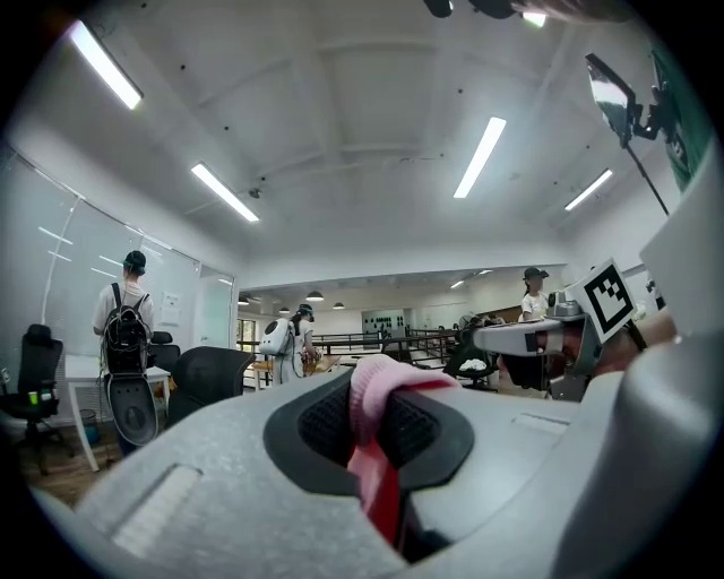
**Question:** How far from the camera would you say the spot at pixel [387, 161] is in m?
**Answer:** 1.68 metres

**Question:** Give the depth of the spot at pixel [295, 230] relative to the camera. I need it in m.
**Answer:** 3.63 metres

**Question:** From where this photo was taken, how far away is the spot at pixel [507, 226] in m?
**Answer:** 3.15 metres

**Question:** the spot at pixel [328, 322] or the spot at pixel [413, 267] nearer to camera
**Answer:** the spot at pixel [413, 267]

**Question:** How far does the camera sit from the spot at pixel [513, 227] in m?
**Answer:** 3.13 metres

